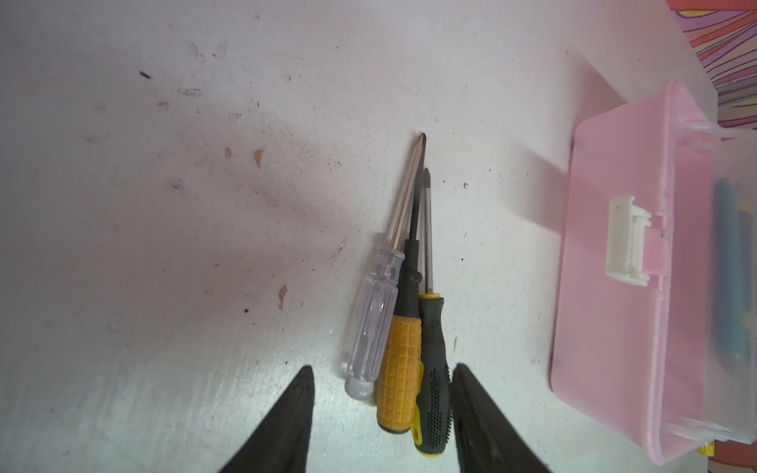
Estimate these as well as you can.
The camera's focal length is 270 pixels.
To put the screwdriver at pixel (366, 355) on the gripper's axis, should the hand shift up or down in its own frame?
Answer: down
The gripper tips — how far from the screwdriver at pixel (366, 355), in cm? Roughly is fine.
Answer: ~5 cm
